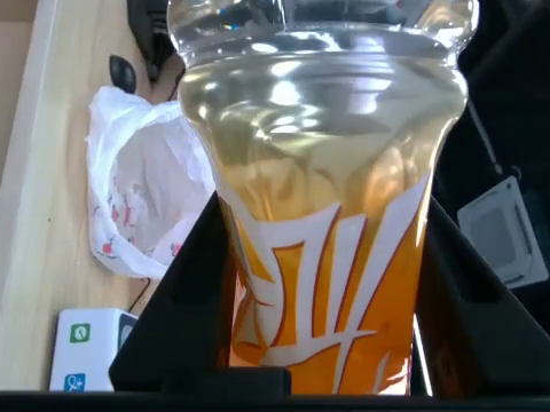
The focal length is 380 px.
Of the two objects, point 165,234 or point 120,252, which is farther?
point 165,234

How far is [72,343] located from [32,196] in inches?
5.69

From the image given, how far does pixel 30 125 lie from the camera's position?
353 mm

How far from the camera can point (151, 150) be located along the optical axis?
0.746 meters

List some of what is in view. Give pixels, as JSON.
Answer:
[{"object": "orange bottle", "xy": [324, 229]}]

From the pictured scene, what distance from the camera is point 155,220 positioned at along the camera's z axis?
0.745 meters

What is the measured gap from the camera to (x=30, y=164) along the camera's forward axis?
1.138 feet

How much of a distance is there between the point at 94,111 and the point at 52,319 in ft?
0.854

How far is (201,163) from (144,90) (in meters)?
0.338

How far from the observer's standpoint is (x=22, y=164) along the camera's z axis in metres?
0.342

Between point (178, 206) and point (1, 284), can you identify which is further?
point (178, 206)

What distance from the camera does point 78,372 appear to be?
356mm

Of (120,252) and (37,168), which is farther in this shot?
(120,252)

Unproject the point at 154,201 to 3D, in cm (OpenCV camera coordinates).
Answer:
(-24.7, -0.8, 77.3)

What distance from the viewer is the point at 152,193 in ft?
2.531

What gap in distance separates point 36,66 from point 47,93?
26 mm

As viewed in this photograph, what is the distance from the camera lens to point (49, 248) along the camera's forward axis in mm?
376

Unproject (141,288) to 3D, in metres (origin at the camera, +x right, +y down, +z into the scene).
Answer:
(-0.265, 0.165, 0.751)
